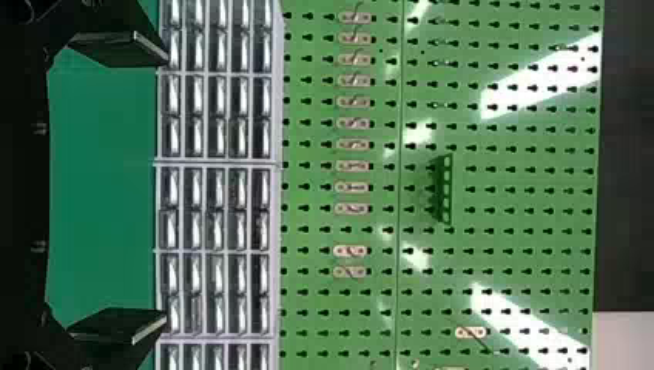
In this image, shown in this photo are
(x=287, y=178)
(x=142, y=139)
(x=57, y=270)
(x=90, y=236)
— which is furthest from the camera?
(x=287, y=178)

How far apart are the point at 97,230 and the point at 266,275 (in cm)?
28.4

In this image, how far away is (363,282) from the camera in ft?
2.594

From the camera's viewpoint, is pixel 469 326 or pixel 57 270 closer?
pixel 57 270

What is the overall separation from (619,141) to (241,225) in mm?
1008

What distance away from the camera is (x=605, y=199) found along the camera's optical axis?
0.898 metres

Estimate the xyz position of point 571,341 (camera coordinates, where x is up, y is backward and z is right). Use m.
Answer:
(-0.380, -0.813, 0.600)

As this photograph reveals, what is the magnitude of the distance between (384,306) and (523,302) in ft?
1.127

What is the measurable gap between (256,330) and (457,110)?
0.661m

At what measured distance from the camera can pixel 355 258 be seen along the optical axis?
0.788m

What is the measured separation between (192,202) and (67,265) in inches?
9.25

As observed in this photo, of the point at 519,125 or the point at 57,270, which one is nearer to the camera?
the point at 57,270

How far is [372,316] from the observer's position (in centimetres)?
79.3

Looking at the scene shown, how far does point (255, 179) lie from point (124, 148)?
0.711 ft

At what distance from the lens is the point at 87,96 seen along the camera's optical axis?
0.429m

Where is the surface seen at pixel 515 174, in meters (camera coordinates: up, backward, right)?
(0.032, -0.803, 0.454)

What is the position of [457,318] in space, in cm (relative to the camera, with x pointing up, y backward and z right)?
(-31.6, -80.2, 31.1)

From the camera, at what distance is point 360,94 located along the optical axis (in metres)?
0.786

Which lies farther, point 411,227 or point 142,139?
point 411,227

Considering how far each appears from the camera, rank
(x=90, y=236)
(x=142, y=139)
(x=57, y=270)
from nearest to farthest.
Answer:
(x=57, y=270)
(x=90, y=236)
(x=142, y=139)

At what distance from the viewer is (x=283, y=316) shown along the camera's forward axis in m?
0.788

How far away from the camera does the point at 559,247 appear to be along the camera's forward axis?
0.810 meters

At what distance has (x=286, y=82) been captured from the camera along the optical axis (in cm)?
78.3
